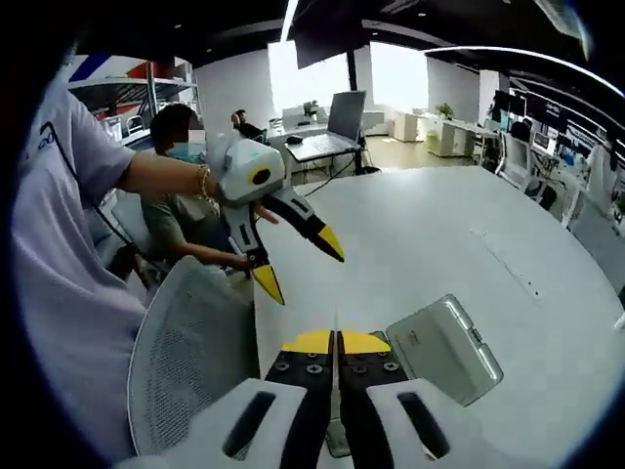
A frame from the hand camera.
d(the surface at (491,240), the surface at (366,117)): 2.1 m
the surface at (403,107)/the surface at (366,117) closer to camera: the surface at (366,117)
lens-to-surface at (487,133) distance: 2.6 m
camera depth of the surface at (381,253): 0.5 m
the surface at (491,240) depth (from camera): 0.5 m
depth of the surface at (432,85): 3.7 m
